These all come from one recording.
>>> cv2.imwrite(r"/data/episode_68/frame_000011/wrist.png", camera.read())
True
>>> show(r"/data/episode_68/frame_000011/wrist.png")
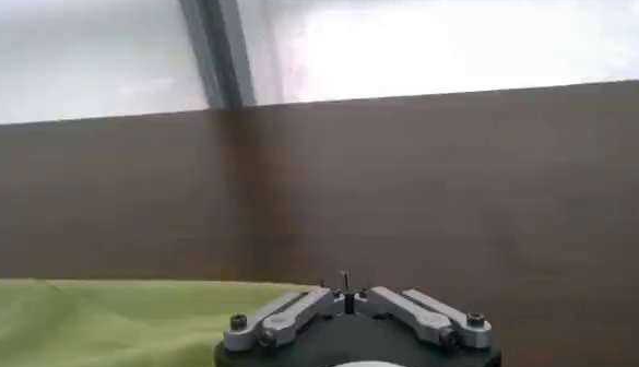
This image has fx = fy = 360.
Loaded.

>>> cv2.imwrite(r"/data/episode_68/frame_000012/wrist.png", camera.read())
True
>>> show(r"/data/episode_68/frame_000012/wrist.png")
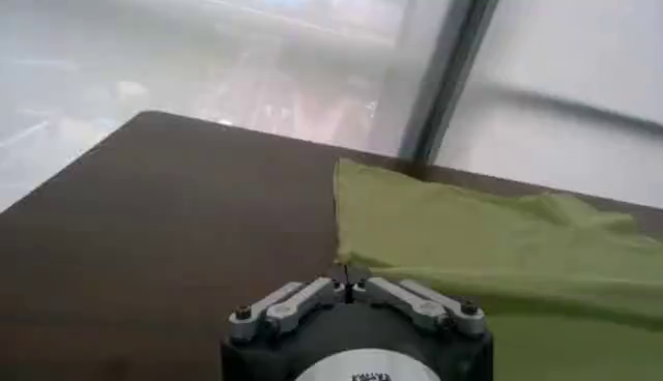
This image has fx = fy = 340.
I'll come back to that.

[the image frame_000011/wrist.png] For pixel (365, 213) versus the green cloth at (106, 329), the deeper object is pixel (365, 213).
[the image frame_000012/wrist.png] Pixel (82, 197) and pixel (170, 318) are 18 centimeters apart.
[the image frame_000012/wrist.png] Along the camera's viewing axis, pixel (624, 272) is 43 centimeters out.
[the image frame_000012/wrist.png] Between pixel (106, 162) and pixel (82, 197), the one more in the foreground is pixel (82, 197).
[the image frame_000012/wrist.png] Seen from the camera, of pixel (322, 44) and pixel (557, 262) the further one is pixel (322, 44).
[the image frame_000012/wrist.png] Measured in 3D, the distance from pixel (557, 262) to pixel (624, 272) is 9 centimeters.
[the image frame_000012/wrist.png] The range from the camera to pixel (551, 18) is 68 centimeters.
